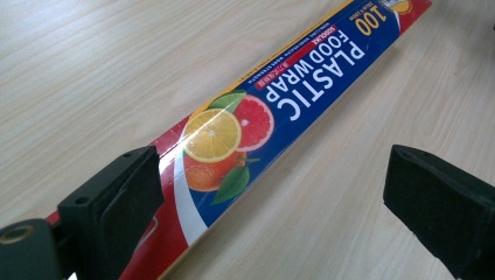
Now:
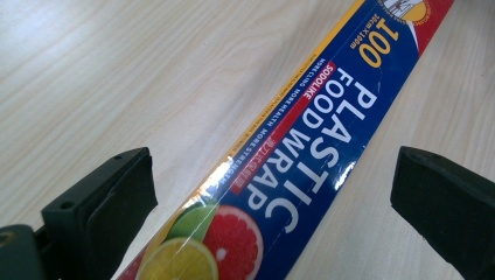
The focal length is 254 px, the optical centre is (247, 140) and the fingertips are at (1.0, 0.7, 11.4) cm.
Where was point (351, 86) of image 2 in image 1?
[347, 43]
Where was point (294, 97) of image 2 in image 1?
[305, 42]
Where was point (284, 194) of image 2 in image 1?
[291, 97]
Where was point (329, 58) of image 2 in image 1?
[333, 23]
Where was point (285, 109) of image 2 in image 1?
[297, 47]
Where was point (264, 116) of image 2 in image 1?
[282, 50]
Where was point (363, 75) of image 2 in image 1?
[357, 38]
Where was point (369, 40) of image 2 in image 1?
[363, 17]
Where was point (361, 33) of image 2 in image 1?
[358, 11]
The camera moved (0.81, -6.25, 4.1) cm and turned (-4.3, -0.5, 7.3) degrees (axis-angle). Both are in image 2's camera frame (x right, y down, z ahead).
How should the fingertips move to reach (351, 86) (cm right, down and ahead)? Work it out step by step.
In image 1: (347, 43)
Lens distortion: small
Without the rotation = (347, 43) rotated by (4.3, 0.5, -7.3) degrees = (338, 7)
Disparity in y = 7 − 86 = -79 px
Pixels from centre = 7 − 140 = -133 px
Depth = (focal length × move down − pixels from centre × move ahead) ÷ disparity = (254 × (-6.25) − (-133) × 4.1) ÷ (-79) = (-1587.5 − (-545.3)) ÷ (-79) = -1042.2 ÷ (-79) = 13.2 cm
Right of the camera = (x − centre x) × depth ÷ focal length = (351 − 247) × 13.2 ÷ 254 = 5.4 cm
Down from the camera = (y − centre y) × depth ÷ focal length = (86 − 140) × 13.2 ÷ 254 = -2.8 cm
Offset = (right, down, depth) − fingertips = (5.4, -2.8, 13.2) − (1.0, 0.7, 11.4) = (4.4, -3.5, 1.8) cm
Is that point where the fingertips would close? no
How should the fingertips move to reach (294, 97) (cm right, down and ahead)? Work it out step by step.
In image 1: (305, 42)
Lens distortion: small
Without the rotation = (305, 42) rotated by (4.3, 0.5, -7.3) degrees = (295, 12)
Disparity in y = 12 − 97 = -85 px
Pixels from centre = 12 − 140 = -128 px
Depth = (focal length × move down − pixels from centre × move ahead) ÷ disparity = (254 × (-6.25) − (-128) × 4.1) ÷ (-85) = (-1587.5 − (-524.8)) ÷ (-85) = -1062.7 ÷ (-85) = 12.5 cm
Right of the camera = (x − centre x) × depth ÷ focal length = (294 − 247) × 12.5 ÷ 254 = 2.3 cm
Down from the camera = (y − centre y) × depth ÷ focal length = (97 − 140) × 12.5 ÷ 254 = -2.1 cm
Offset = (right, down, depth) − fingertips = (2.3, -2.1, 12.5) − (1.0, 0.7, 11.4) = (1.3, -2.8, 1.1) cm
Is that point where the fingertips would close? no
